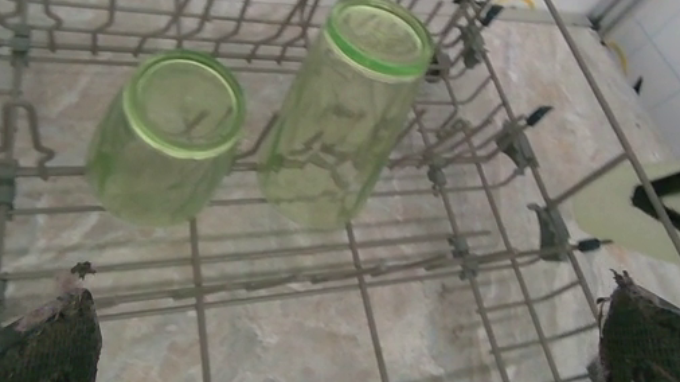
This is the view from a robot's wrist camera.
Distance from the claw tips to the translucent green tumbler at (165, 137) is estimated at 189 millimetres.
